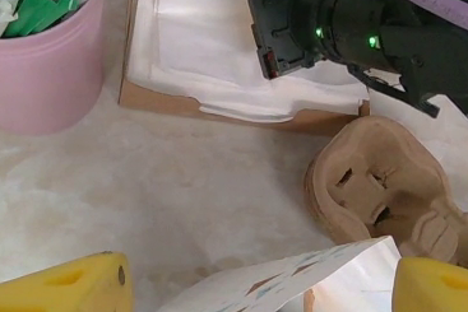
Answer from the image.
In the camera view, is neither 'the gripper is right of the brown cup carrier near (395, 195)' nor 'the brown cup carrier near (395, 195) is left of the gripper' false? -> no
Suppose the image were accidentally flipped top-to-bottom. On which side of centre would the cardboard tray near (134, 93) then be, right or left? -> left
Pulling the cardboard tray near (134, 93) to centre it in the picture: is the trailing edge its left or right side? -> left
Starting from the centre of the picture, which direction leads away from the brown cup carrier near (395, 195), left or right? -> left
